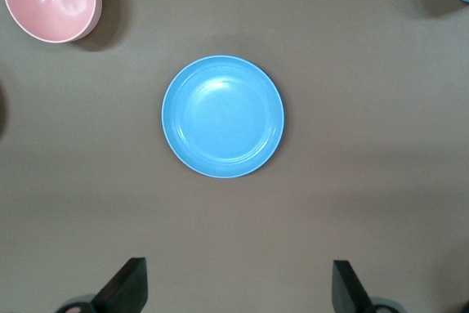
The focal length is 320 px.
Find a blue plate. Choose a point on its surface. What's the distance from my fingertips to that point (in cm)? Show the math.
Where the fingertips would meet: pixel (242, 267), depth: about 16.4 cm
Blue plate: pixel (222, 109), depth: about 52.5 cm
Forward = object depth - fingertip depth = 52.5 - 16.4 = 36.1 cm
Right of the fingertips: about -5.7 cm
Down from the fingertips: about -13.0 cm
Straight-line distance = sqrt(forward^2 + right^2 + down^2) = sqrt(36.1^2 + (-5.7)^2 + (-13.0)^2) = 38.8 cm
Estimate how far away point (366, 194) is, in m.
0.548
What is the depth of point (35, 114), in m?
0.542
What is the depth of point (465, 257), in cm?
56.5
